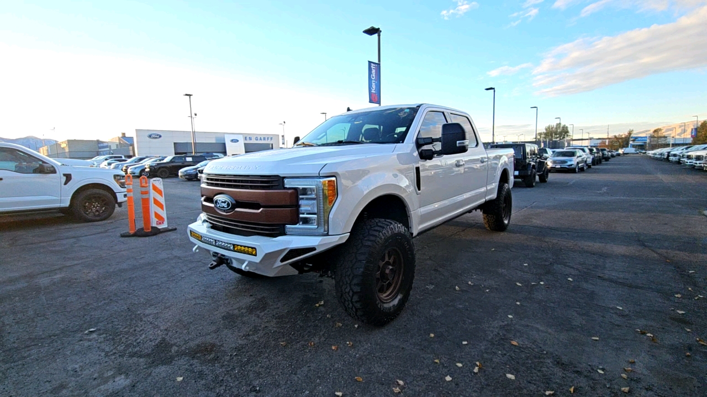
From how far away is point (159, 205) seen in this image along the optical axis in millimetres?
6848

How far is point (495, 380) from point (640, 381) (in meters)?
0.93

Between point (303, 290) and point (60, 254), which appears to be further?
point (60, 254)

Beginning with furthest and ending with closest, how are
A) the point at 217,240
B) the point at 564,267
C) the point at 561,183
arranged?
the point at 561,183 > the point at 564,267 > the point at 217,240

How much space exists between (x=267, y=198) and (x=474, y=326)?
2.05 m

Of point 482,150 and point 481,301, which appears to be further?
point 482,150

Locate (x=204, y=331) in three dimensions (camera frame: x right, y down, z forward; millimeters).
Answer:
(-1283, 1145, 2963)

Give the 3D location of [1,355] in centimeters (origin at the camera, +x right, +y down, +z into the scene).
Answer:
(-269, 120, 263)

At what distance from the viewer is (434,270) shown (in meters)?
4.32

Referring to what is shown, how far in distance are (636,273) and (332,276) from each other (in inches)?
145

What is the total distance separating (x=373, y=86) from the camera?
12.9m

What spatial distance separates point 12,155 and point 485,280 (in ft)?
29.6

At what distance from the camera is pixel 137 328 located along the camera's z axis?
3.04m

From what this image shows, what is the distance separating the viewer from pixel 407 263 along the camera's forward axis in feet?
10.5

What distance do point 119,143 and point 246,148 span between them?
97.2ft

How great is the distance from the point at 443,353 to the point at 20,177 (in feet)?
28.2

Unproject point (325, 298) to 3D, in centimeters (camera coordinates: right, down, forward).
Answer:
(-29, 104, 356)

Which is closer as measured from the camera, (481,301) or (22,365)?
(22,365)

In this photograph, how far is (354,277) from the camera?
2.69 meters

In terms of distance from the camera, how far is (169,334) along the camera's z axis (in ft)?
9.55

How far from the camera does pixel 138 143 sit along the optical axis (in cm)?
5281

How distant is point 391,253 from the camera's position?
3.11 meters

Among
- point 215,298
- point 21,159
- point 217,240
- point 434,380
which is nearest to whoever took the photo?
point 434,380
